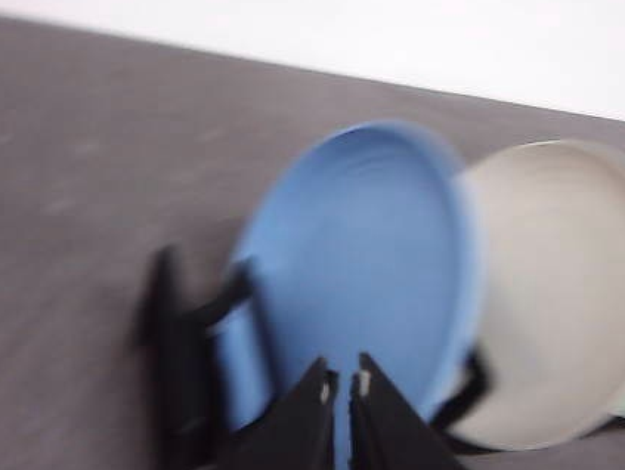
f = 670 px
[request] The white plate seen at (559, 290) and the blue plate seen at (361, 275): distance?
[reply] They're about 0.141 metres apart.
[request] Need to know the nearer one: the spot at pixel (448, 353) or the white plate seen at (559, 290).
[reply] the spot at pixel (448, 353)
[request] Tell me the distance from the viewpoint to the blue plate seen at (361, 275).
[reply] I'd estimate 0.410 metres.
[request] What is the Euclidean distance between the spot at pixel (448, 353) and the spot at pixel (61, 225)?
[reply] About 0.312 metres apart.
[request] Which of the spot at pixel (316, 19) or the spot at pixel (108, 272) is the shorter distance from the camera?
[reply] The spot at pixel (108, 272) is closer to the camera.
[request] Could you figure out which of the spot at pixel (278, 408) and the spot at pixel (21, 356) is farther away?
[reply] The farther one is the spot at pixel (21, 356).
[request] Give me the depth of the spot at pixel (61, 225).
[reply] Roughly 0.500 metres.
